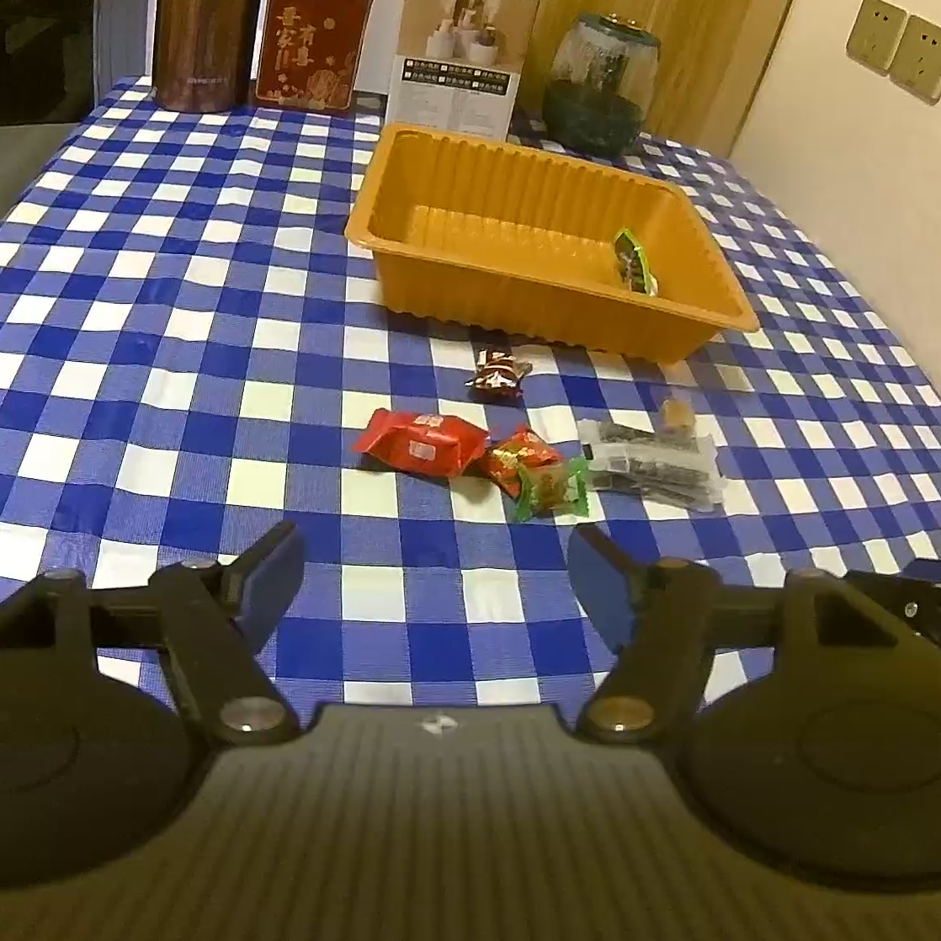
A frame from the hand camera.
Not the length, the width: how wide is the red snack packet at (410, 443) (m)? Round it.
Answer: approximately 0.03 m
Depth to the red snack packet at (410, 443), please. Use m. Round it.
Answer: approximately 0.31 m
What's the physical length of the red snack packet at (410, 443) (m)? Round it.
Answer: approximately 0.06 m
